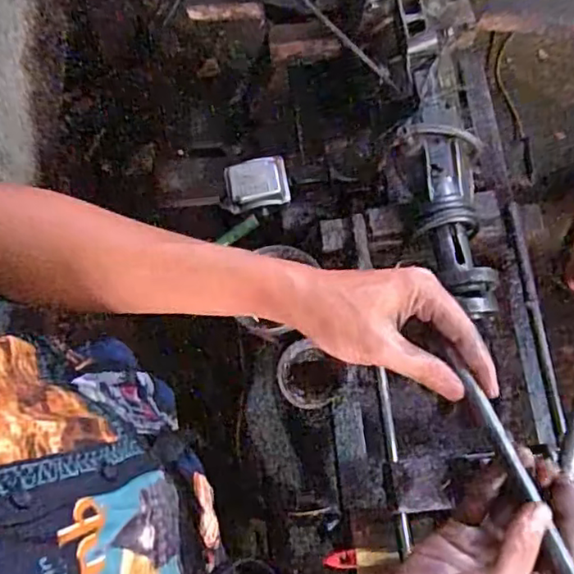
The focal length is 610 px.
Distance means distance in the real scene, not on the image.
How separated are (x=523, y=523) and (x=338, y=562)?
17.26 inches

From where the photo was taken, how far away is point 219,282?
0.40m

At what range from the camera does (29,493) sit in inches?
11.37

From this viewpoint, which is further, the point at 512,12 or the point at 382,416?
the point at 512,12

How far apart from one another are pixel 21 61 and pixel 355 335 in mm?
1289

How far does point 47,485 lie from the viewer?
0.30 meters

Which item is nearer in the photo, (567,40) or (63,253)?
(63,253)

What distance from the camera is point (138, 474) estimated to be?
398 mm

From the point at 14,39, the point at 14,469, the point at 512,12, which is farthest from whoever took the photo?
the point at 14,39

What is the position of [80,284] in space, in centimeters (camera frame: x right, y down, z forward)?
(-13.4, -0.2, 39.9)

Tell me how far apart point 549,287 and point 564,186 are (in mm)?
282

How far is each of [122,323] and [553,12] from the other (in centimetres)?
80.8

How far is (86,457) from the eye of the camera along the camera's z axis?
13.62 inches

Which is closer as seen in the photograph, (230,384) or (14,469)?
(14,469)

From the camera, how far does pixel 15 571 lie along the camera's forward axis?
26.0 centimetres

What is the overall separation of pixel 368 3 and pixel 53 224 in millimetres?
561

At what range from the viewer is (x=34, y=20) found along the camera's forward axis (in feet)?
4.65

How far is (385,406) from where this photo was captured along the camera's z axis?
0.74 m

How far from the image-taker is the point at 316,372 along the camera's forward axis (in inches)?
31.29

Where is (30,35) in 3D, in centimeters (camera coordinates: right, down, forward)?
(-58.7, -57.6, 140.3)

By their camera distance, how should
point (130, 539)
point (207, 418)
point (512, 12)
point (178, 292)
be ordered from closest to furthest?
point (130, 539)
point (178, 292)
point (207, 418)
point (512, 12)

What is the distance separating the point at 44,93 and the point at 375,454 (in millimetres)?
1198

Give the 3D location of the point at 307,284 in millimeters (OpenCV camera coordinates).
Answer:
(13, -2, 383)
